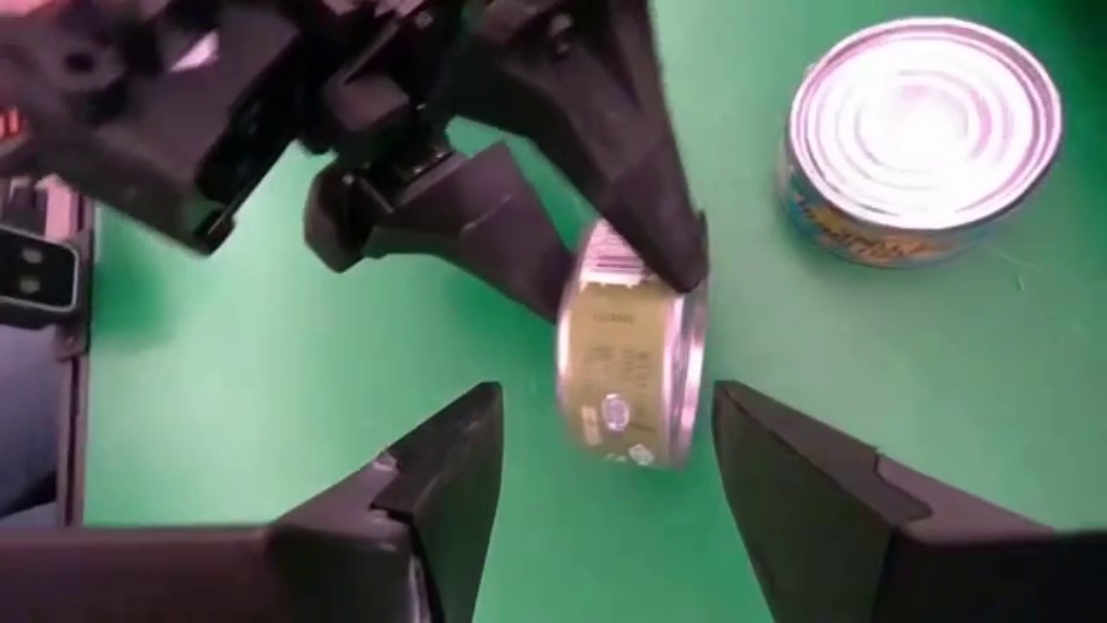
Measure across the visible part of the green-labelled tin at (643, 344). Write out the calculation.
Actual span ≈ 4.4 cm
Edges: (557, 335), (702, 351)
Span in the image = √((702 − 557)² + (351 − 335)²) = 146 px
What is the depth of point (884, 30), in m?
0.203
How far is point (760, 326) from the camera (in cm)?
22.1
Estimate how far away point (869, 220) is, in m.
0.188
